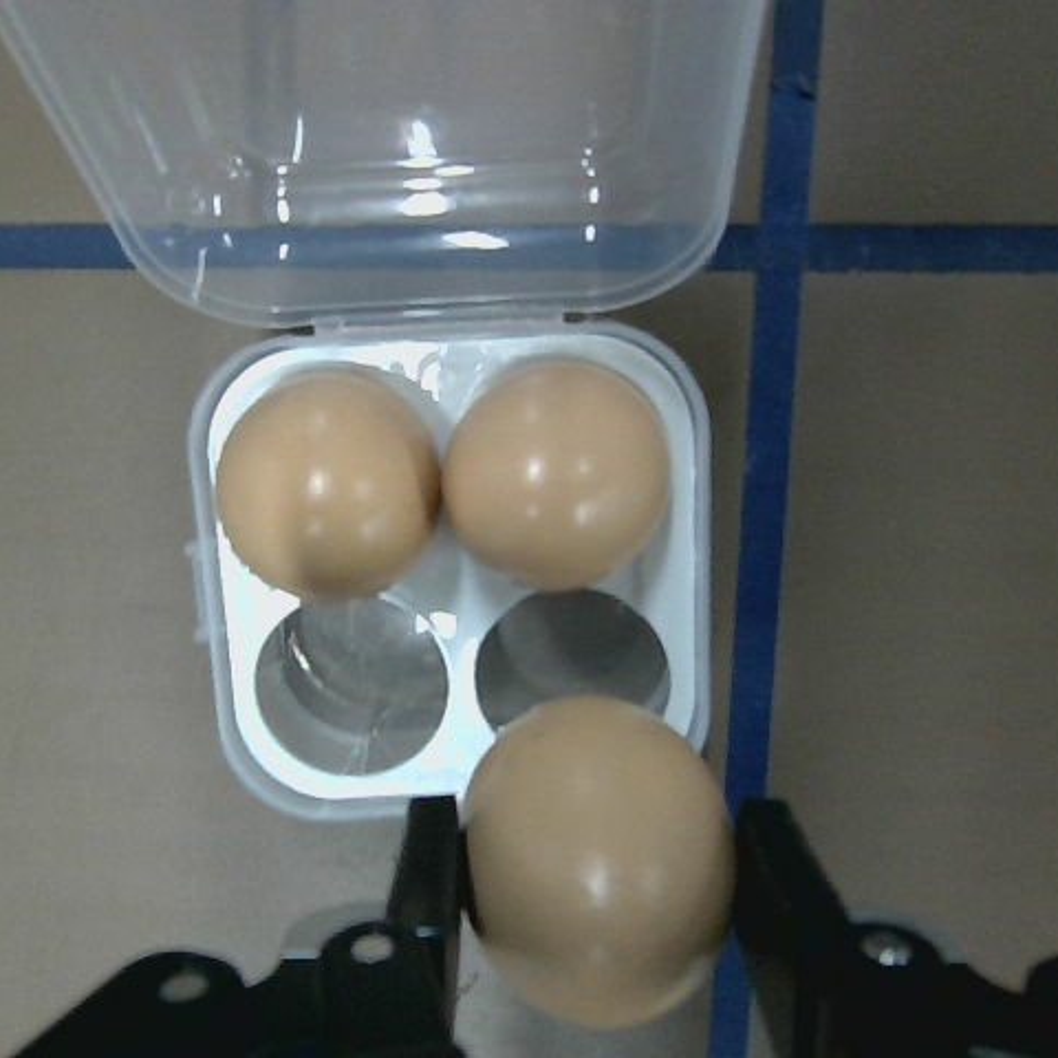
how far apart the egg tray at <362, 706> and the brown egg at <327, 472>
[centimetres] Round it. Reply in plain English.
It comes to 7 centimeters.

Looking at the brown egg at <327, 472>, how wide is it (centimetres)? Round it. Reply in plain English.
About 4 centimeters, judging by the image.

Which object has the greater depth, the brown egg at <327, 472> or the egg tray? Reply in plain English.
I'd go with the egg tray.

